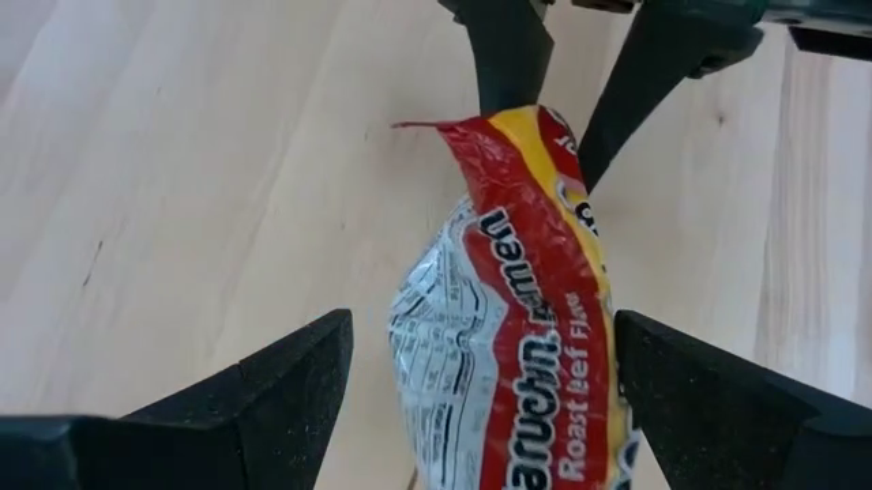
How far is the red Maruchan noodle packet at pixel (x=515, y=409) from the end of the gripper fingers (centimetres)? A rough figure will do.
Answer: 2
